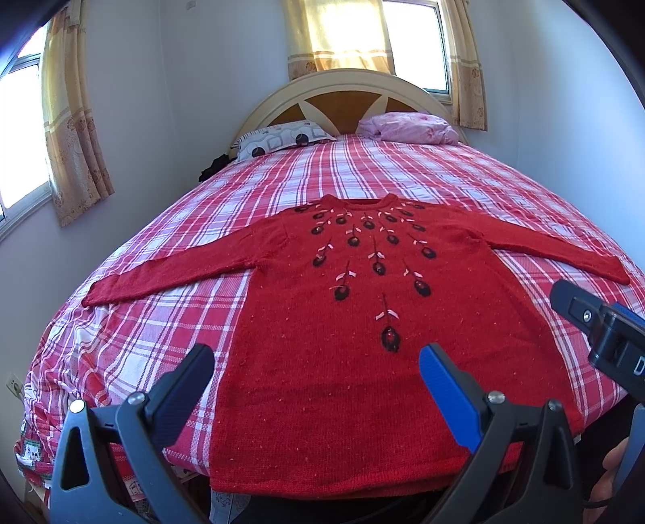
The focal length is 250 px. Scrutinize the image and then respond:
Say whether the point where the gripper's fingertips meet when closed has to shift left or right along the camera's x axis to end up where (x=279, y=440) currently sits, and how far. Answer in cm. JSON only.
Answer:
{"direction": "left", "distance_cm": 2.7}

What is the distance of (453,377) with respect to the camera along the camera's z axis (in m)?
0.08

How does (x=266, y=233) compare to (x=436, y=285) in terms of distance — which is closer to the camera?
(x=436, y=285)

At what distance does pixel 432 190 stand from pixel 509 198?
24.9 centimetres

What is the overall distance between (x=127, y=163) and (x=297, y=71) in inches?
54.12

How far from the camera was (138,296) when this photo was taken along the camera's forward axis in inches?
13.39

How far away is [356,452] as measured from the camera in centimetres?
14.8

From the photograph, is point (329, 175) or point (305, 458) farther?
point (329, 175)

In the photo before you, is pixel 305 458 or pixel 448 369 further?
pixel 305 458

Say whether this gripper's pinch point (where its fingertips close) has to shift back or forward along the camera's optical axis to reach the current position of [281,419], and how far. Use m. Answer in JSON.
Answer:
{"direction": "forward", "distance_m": 0.045}

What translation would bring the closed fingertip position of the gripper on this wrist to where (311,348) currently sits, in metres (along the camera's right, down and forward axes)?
(-0.003, 0.035, 0.101)

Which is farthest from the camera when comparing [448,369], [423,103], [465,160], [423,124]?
[423,103]

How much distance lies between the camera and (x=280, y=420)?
0.18 metres

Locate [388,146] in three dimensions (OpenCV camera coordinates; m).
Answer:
(0.371, -0.649, 1.076)

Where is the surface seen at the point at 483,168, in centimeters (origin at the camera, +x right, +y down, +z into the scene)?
(66.9, -42.9, 74.5)

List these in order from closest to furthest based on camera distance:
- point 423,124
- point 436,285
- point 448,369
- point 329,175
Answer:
point 448,369 → point 436,285 → point 329,175 → point 423,124

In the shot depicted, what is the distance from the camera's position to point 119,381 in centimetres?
21.2

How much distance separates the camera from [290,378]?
0.21 m

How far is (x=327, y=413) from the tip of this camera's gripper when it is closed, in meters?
0.09

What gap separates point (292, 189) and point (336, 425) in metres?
0.59

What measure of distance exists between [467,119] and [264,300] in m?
2.01

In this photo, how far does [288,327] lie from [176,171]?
208.6cm

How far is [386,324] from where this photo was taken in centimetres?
24.3

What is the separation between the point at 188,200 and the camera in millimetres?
758

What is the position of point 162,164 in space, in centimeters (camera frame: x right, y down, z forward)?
(-120.7, -89.1, 154.3)

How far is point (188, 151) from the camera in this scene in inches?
70.22

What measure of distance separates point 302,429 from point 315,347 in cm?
8.3
